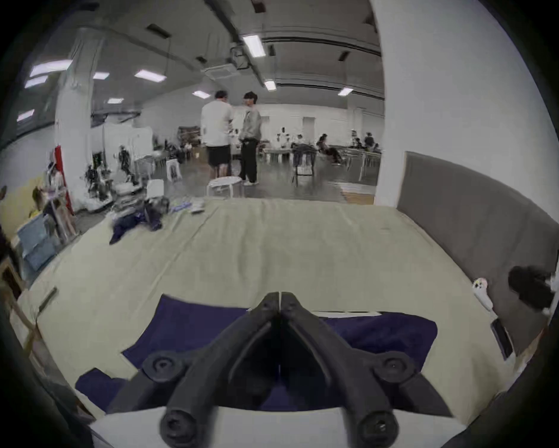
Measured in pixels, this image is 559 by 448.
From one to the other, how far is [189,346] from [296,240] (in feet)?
1.538

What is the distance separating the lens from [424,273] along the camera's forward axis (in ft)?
1.403

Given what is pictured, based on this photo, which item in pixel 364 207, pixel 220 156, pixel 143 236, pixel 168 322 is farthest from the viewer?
pixel 220 156

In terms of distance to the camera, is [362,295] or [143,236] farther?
[143,236]

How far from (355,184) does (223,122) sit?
9.649 feet

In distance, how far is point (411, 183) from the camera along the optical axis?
0.787 m

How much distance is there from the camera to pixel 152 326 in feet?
0.884

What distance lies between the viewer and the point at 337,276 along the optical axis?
44.7 centimetres

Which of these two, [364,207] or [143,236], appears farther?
[364,207]

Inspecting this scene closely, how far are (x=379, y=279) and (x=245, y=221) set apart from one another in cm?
56.4

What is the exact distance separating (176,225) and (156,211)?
0.169 metres

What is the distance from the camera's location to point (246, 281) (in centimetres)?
42.6

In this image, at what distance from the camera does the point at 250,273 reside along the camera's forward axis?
17.80 inches

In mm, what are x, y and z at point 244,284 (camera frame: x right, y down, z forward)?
(-90, 157, 416)

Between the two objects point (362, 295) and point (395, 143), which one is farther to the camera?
point (395, 143)

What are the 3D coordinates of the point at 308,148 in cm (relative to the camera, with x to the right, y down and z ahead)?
(51.5, -134.3, 282.5)

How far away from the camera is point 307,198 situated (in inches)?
100.90

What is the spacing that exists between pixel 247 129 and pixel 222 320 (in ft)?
9.404

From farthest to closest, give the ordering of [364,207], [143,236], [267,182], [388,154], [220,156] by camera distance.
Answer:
[267,182], [220,156], [388,154], [364,207], [143,236]

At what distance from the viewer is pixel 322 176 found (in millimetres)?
4206

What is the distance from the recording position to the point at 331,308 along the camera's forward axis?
0.356 m

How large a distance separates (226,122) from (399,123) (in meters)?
2.342

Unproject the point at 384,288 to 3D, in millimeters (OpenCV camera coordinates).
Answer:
(294, 181, 396)
